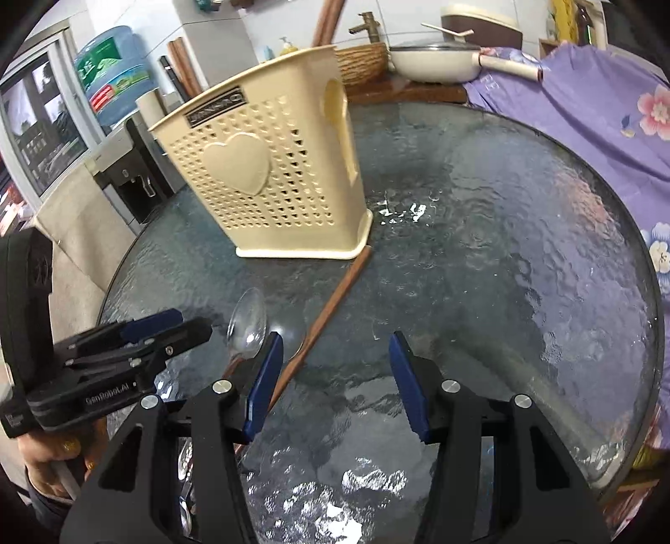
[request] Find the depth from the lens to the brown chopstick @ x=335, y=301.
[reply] 186 mm
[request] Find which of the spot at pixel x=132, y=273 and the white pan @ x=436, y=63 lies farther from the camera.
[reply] The white pan @ x=436, y=63
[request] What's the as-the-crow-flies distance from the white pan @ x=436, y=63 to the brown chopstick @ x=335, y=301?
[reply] 683 mm
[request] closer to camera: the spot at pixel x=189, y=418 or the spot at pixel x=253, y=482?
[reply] The spot at pixel x=189, y=418
